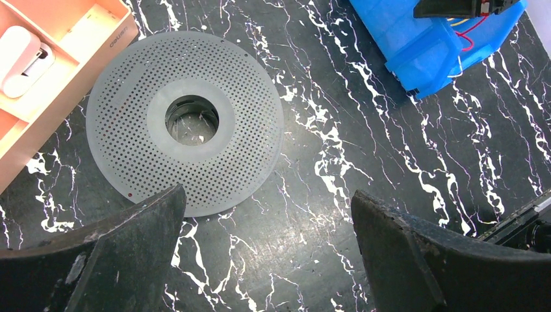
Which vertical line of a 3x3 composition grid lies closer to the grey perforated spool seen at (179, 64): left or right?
left
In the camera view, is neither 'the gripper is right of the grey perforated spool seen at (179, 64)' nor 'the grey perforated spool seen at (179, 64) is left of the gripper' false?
yes
